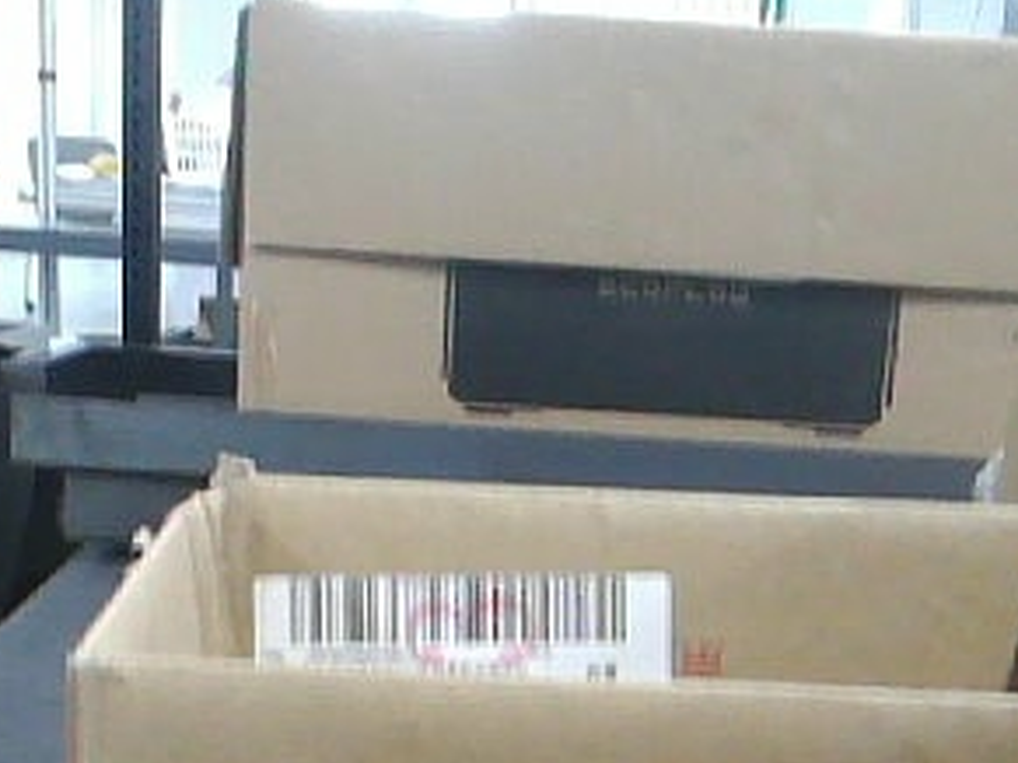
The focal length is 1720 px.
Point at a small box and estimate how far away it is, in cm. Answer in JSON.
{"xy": [547, 222], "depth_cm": 89.8}
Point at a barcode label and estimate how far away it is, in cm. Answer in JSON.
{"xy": [540, 624], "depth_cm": 36.4}
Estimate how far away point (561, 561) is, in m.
0.365
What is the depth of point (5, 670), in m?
0.735
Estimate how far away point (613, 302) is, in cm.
91.6
